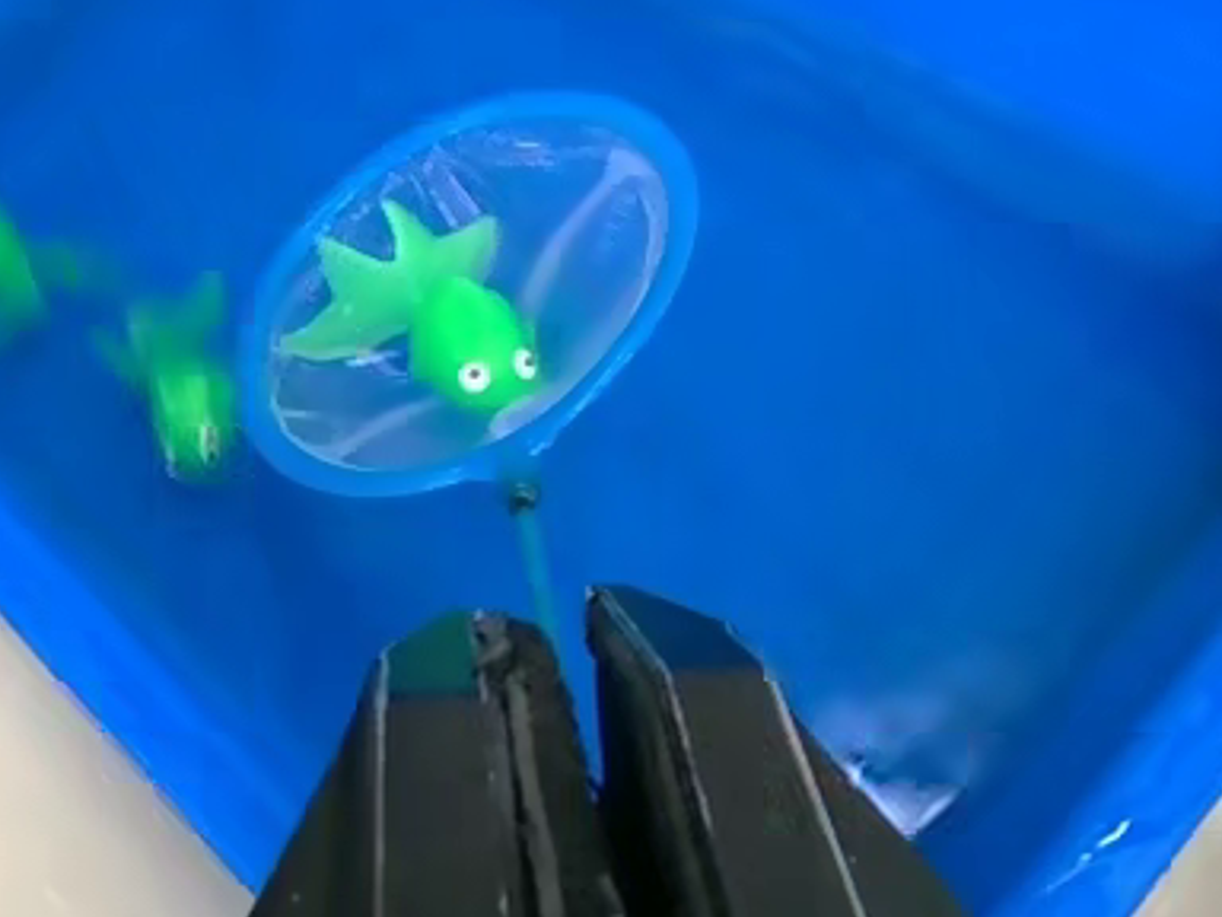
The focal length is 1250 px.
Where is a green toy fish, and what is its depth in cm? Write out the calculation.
Position in the image: (431, 326)
Opposite edges: (319, 264), (532, 330)
Size in pixels = sqrt((532 - 319)**2 + (330 - 264)**2) = 223 px
Physical size ~ 3.4 cm
Depth = focal length * physical size / size in pixels = 1250 * 3.4 / 223 = 19.1 cm
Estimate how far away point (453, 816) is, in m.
0.066
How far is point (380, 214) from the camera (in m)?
0.185
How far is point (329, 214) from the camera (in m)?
0.194
